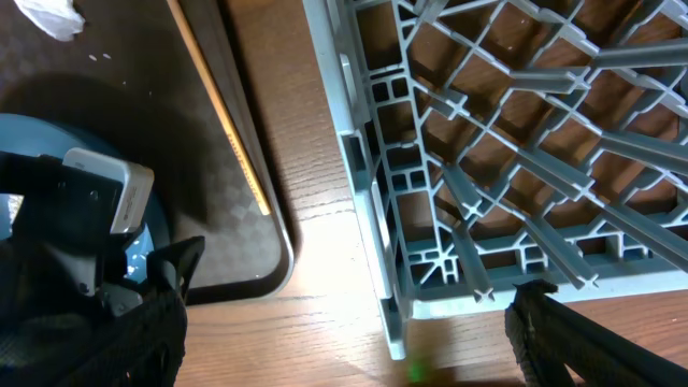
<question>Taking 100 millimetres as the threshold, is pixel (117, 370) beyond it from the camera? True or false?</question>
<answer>False</answer>
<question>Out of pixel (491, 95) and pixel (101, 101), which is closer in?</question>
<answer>pixel (491, 95)</answer>
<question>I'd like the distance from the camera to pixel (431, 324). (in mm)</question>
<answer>316</answer>
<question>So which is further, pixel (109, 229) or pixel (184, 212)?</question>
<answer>pixel (184, 212)</answer>
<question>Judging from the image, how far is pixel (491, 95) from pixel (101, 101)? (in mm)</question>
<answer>309</answer>
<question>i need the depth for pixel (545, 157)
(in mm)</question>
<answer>221</answer>
